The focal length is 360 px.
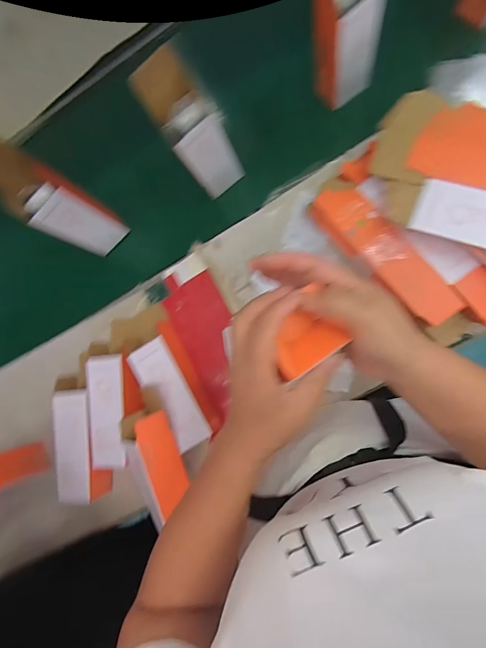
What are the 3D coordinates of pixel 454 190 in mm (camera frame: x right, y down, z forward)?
(241, -153, 405)

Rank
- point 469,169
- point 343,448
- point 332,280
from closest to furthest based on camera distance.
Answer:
point 332,280, point 343,448, point 469,169

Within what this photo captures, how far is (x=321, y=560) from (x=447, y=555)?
0.218ft

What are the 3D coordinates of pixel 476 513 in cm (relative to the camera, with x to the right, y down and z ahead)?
(12.7, 10.3, 19.3)

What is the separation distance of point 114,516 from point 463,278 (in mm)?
658

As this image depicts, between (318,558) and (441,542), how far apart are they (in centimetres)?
6.7

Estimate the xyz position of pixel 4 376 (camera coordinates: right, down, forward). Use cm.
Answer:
(-46.6, 10.2, 69.3)

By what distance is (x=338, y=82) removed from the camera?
530 millimetres

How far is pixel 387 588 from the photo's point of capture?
18.4cm

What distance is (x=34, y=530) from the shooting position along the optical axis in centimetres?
64.4

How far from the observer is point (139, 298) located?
0.64 meters

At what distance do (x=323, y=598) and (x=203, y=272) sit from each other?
1.641 feet

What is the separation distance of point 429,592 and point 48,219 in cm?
58.6

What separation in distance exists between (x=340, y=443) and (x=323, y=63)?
534 millimetres

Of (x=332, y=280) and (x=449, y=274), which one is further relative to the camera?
(x=449, y=274)

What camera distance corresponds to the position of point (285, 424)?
11.05 inches

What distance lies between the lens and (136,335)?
24.41 inches

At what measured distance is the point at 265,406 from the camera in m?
0.27

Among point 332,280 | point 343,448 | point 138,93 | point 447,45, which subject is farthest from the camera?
point 447,45

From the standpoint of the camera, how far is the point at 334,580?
0.640 feet

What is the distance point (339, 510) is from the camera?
0.23 meters

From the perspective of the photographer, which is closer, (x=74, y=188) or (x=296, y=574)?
(x=296, y=574)

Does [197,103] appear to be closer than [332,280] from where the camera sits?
No
